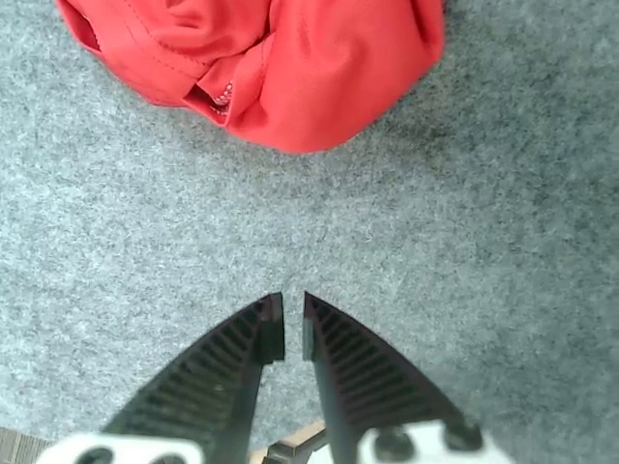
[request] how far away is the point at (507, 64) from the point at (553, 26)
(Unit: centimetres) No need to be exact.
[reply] ~2 centimetres
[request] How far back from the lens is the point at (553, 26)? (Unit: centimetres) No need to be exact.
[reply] ~19 centimetres
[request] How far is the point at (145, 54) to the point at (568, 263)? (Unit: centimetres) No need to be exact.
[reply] ~21 centimetres
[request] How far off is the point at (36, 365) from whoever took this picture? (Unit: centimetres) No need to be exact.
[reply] ~24 centimetres
